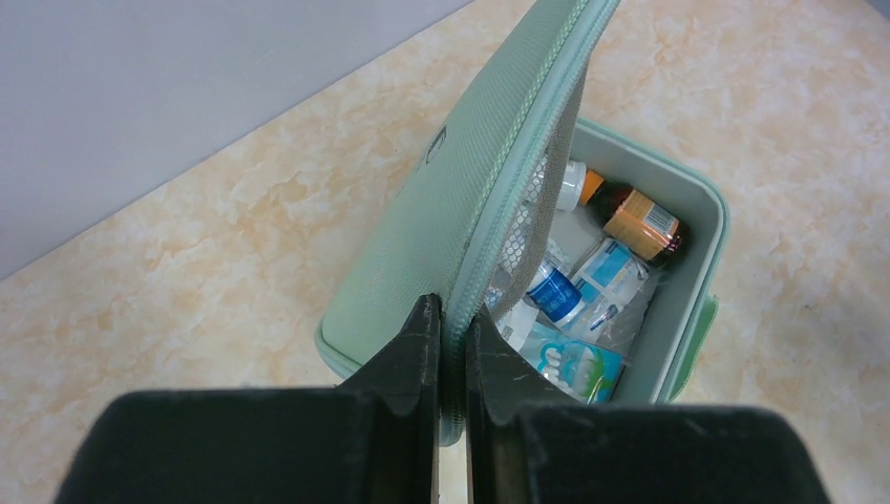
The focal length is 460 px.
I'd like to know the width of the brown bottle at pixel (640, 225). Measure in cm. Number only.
4.3

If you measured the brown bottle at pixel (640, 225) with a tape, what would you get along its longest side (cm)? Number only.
9.6

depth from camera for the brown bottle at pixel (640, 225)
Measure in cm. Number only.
37.9

